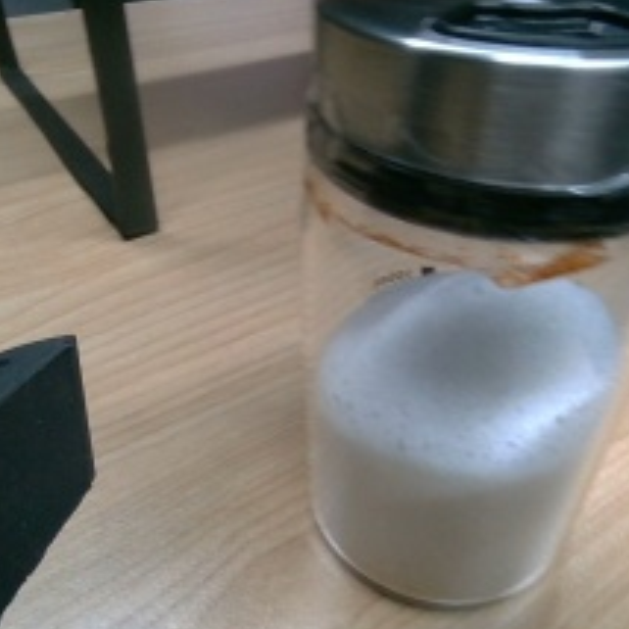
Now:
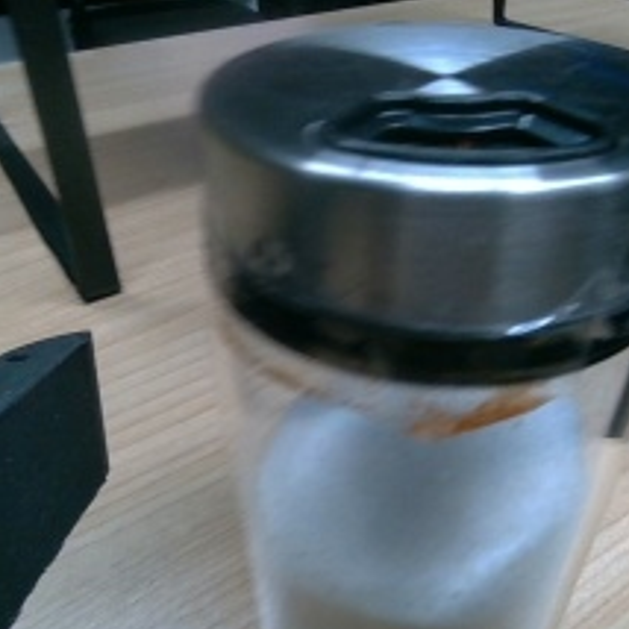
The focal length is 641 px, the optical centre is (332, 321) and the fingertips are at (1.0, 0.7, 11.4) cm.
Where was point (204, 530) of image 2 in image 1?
[255, 435]
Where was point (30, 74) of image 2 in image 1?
[85, 17]
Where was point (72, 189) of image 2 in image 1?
[118, 129]
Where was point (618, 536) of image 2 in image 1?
out of view
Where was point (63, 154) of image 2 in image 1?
[113, 94]
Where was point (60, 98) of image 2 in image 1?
[114, 39]
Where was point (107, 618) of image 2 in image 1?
[171, 506]
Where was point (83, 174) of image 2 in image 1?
[130, 115]
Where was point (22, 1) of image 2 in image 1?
out of view
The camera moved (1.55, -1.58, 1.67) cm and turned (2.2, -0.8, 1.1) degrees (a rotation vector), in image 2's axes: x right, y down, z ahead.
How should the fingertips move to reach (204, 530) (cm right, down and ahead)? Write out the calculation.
Match in image 1: (255, 435)
Lens distortion: small
Corrected for the turn = (255, 435) rotated by (-2.2, 0.8, -1.1) degrees = (266, 462)
Shift in y = 462 − 530 = -68 px
Pixels from centre = 462 − 321 = 141 px
Depth = (focal length × move down − pixels from centre × move ahead) ÷ shift = (641 × (-1.58) − 141 × 1.67) ÷ (-68) = (-1012.78 − 235.47) ÷ (-68) = -1248.25 ÷ (-68) = 18.4 cm
Right of the camera = (x − centre x) × depth ÷ focal length = (204 − 332) × 18.4 ÷ 641 = -3.7 cm
Down from the camera = (y − centre y) × depth ÷ focal length = (530 − 321) × 18.4 ÷ 641 = 6.0 cm
From the fingertips = (right, down, depth) − fingertips = (-3.7, 6.0, 18.4) − (1.0, 0.7, 11.4) = (-4.7, 5.3, 7.0) cm
Would closing now pinch that exact spot? no
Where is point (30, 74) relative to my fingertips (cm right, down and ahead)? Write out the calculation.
Match in image 1: (85, 17)
Lens distortion: small
Corrected for the turn = (85, 17) rotated by (-2.2, 0.8, -1.1) degrees = (94, 53)
Shift in x = 94 − 30 = 64 px
Pixels from centre = 94 − 332 = -238 px
Depth = (focal length × move right − pixels from centre × move ahead) ÷ shift = (641 × 1.55 − (-238) × 1.67) ÷ 64 = (993.55 − (-397.46)) ÷ 64 = 1391.01 ÷ 64 = 21.7 cm
Right of the camera = (x − centre x) × depth ÷ focal length = (30 − 332) × 21.7 ÷ 641 = -10.2 cm
Down from the camera = (y − centre y) × depth ÷ focal length = (74 − 321) × 21.7 ÷ 641 = -8.4 cm
From the fingertips = (right, down, depth) − fingertips = (-10.2, -8.4, 21.7) − (1.0, 0.7, 11.4) = (-11.2, -9.1, 10.3) cm
Would closing now pinch that exact spot? no
